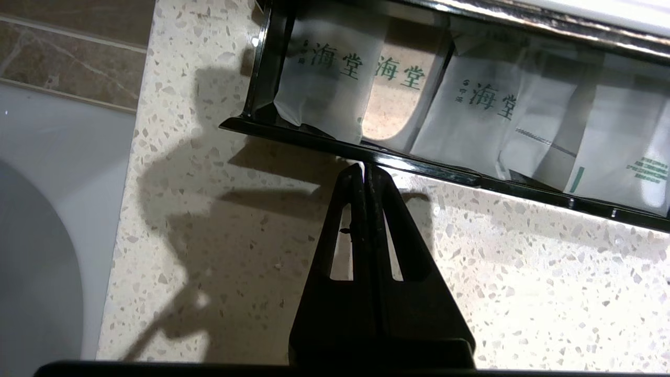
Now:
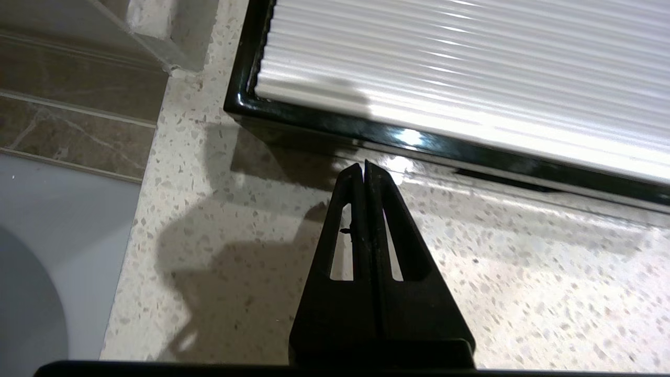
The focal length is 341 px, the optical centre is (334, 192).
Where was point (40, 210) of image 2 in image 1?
[36, 142]
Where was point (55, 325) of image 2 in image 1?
[65, 258]
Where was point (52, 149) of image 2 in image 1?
[41, 77]
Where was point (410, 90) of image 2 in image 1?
out of view
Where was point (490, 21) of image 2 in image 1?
out of view
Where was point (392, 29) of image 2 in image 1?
out of view
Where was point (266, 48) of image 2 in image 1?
out of view
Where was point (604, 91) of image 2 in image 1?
out of view
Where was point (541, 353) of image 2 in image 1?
[573, 280]
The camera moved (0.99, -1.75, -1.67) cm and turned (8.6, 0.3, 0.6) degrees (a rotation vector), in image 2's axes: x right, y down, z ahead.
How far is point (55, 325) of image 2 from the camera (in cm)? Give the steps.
Same point in image 1: (65, 258)
Lens distortion: small
Corrected for the turn = (65, 258) rotated by (-8.6, -0.3, -0.6) degrees = (52, 317)
Parallax in y = 317 - 325 = -8 px, too small to triangulate
Depth ≈ 40.8 cm
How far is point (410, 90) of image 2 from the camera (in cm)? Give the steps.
Same point in image 1: out of view, so can't triangulate
Depth ≈ 11.4 cm
